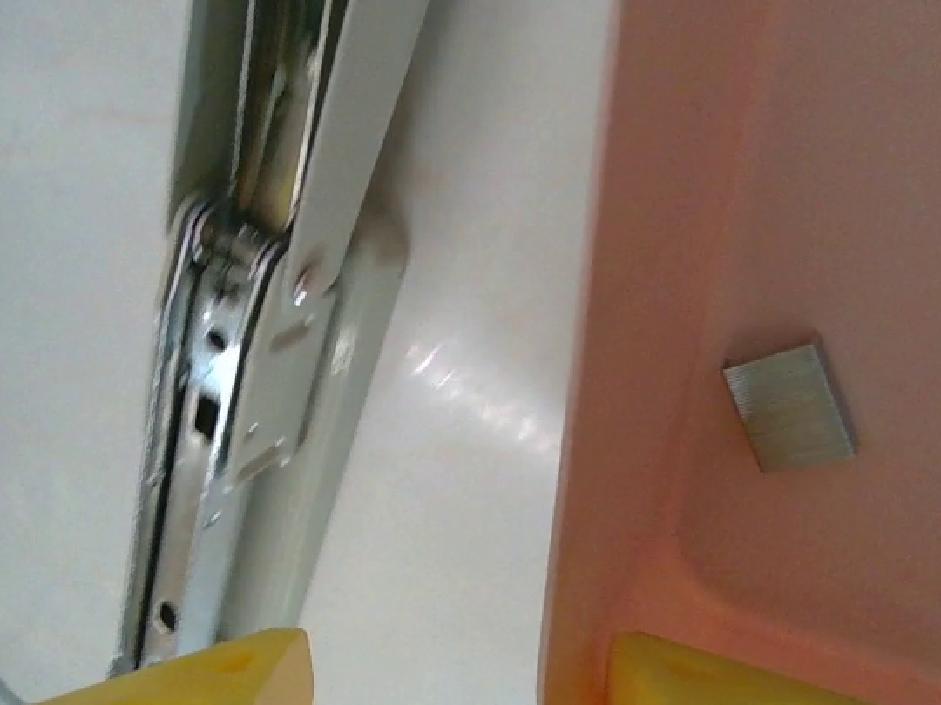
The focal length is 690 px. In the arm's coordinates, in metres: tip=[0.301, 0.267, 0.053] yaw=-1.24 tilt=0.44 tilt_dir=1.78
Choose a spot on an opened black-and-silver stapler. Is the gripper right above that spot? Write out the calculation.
Opened black-and-silver stapler: pixel (270, 331)
Spot straight below the gripper: (549, 523)
Error right in the picture ≈ -0.037 m
Error up in the picture ≈ 0.039 m
Picture right, in the arm's axes = (cos(yaw), sin(yaw)) = (cos(-1.24), sin(-1.24)) = (0.325, -0.946)
Picture up, in the arm's axes = (-sin(yaw), cos(yaw)) = (0.946, 0.325)
Move = error right · picture right + error up · picture up = -0.037 · (0.325, -0.946) + 0.039 · (0.946, 0.325) = (0.025, 0.048) m
New position = tip + move = (0.301, 0.267) + (0.025, 0.048) = (0.326, 0.315) m
Distance to move = √(0.025² + 0.048²) = 0.054 m
Lined up (within 0.02 m)? 0.054 ≥ 0.02, so no
